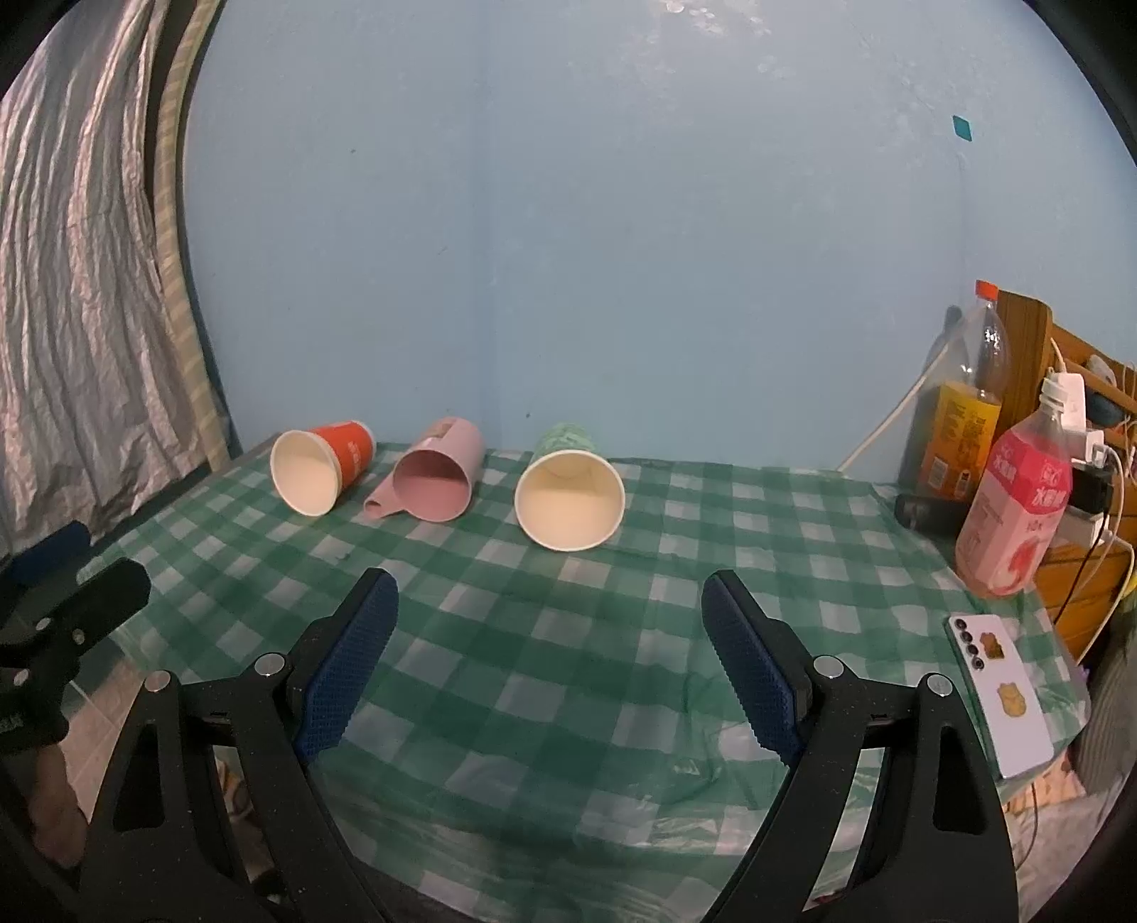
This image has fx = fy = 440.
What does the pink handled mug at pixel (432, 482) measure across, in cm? 7.5 centimeters or so.
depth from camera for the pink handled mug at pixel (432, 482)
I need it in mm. About 415 millimeters from the camera.
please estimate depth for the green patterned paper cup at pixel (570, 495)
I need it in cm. About 38.8 centimeters.
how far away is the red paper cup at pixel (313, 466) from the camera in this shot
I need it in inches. Roughly 16.4 inches.
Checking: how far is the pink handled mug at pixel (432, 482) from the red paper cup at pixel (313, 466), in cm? approx 13.7 centimeters
